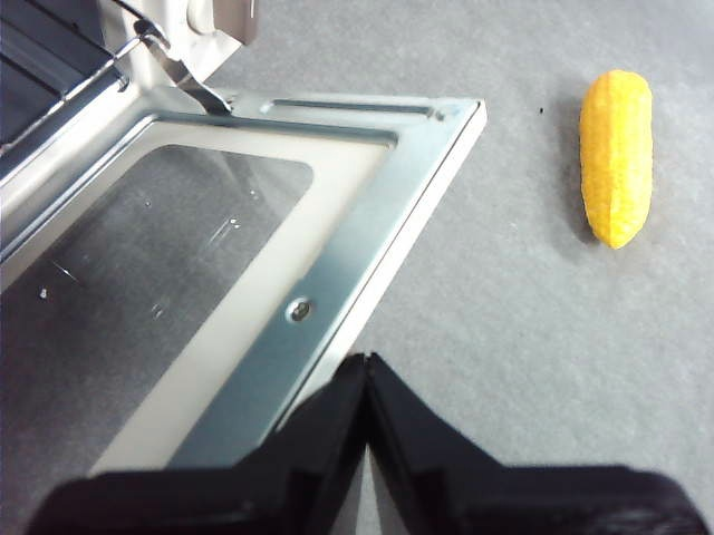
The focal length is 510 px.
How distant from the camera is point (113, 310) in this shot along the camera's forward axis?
23.9 cm

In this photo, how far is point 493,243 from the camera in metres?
0.315

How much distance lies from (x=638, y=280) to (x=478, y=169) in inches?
5.09

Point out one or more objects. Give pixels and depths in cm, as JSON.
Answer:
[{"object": "yellow corn cob", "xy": [615, 155], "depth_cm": 32.7}]

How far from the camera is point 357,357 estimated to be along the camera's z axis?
126mm

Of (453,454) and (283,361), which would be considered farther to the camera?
(283,361)

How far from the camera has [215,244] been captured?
25.5 centimetres

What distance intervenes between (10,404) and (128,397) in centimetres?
4.6

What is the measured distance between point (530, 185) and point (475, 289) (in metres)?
0.090

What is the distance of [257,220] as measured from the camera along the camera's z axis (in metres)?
0.258

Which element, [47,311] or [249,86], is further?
[249,86]

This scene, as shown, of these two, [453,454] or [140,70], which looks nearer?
[453,454]

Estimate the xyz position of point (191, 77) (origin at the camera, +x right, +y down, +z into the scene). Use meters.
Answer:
(-0.072, -0.079, 0.211)

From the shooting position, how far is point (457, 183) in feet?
1.062

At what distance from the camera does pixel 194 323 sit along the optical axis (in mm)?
246

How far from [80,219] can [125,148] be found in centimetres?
3.9

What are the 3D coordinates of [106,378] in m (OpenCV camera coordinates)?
(-0.117, 0.050, 0.230)

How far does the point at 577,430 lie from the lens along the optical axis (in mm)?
285
